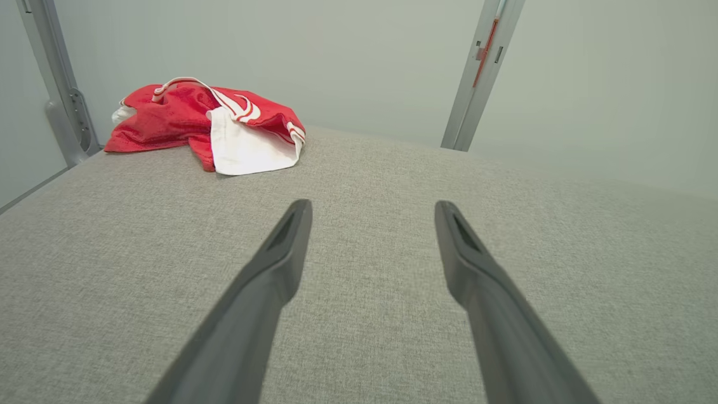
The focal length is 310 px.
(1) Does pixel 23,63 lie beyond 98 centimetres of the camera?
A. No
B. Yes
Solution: A.
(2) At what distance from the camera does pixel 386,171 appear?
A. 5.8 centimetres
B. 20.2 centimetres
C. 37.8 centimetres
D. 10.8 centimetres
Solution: C.
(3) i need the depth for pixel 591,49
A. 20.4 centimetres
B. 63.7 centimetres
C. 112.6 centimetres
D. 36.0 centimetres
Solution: B.
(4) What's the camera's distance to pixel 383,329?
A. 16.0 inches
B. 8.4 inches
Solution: B.
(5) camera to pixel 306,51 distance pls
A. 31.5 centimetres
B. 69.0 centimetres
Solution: B.
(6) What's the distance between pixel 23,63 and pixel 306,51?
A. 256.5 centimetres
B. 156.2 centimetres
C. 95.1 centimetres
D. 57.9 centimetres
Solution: D.
